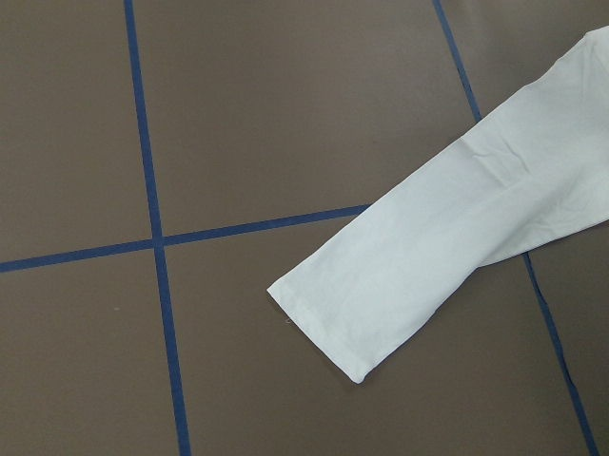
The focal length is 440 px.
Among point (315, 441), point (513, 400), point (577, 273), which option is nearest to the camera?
point (315, 441)

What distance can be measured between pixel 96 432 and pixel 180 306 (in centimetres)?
13.2

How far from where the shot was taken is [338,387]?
441 millimetres

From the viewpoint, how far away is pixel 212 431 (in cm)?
41.4

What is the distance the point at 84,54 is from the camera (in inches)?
19.96

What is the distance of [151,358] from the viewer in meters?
0.424

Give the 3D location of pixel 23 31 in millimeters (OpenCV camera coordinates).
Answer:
(-323, -229, 504)

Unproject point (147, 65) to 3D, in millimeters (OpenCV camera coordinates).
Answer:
(-183, -193, 515)

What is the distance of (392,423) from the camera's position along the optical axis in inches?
17.25

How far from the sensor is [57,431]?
1.299 ft

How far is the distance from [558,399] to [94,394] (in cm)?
46.8

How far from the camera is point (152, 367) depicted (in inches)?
16.62

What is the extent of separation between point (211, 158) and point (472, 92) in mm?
342

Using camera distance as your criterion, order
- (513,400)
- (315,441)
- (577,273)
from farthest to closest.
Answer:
(577,273) → (513,400) → (315,441)

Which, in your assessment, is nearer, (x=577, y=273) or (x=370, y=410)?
(x=370, y=410)

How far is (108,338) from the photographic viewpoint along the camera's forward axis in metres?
0.424

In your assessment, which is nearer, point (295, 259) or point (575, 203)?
point (295, 259)

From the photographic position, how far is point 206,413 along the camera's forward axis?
0.417 m

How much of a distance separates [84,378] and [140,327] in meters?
0.066

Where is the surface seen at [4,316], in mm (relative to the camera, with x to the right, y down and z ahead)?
(-284, 82, 417)

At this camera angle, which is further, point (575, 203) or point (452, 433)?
point (575, 203)

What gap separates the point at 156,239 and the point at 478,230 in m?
0.354

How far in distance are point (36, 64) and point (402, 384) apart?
0.530 m
